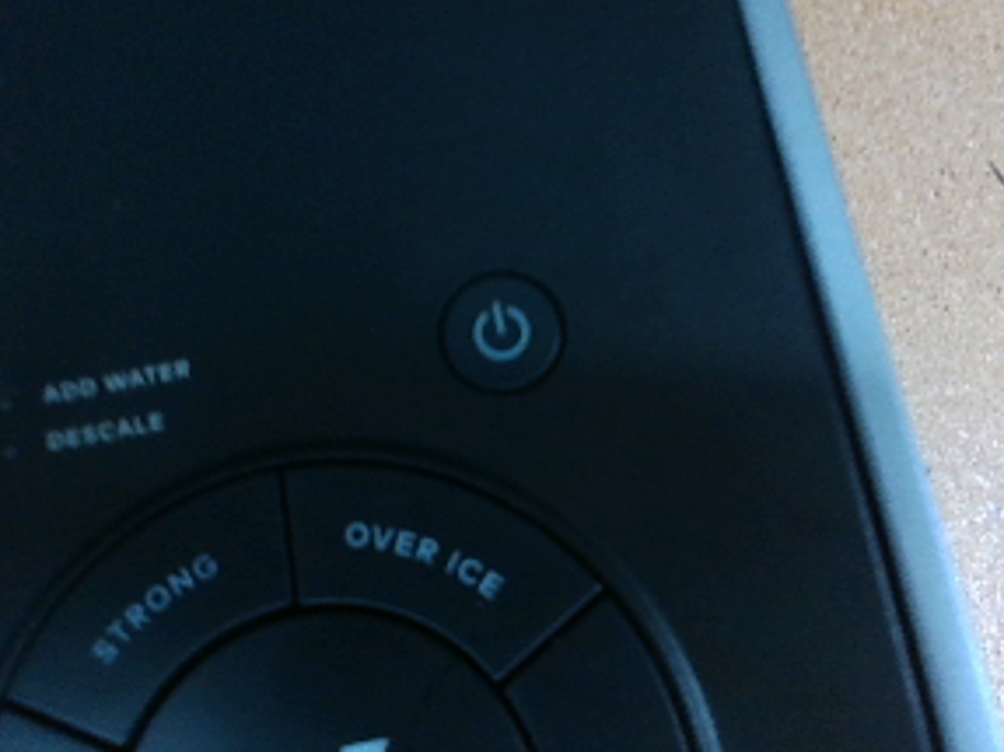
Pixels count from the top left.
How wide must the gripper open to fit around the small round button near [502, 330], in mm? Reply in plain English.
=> The small round button near [502, 330] is approximately 11 millimetres in width.
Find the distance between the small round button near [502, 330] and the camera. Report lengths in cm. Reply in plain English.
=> From the viewpoint of this photo, the small round button near [502, 330] is 10.6 centimetres away.
